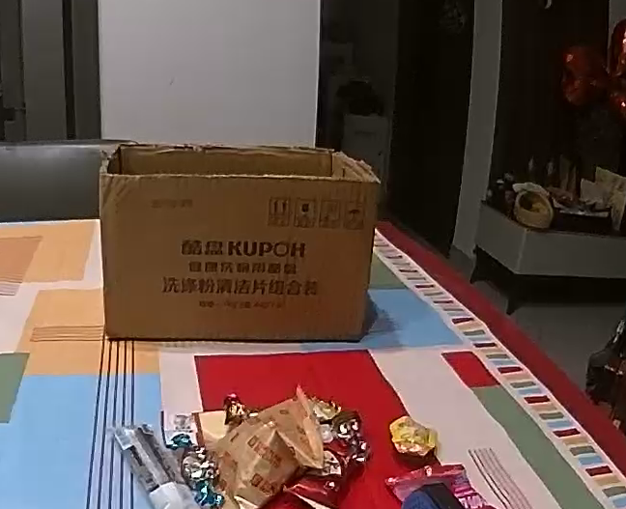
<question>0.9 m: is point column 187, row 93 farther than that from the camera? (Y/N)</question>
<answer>Y</answer>
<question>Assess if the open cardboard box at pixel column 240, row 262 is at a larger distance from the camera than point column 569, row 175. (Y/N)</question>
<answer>N</answer>
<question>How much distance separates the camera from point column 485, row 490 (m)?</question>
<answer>approx. 0.37 m</answer>
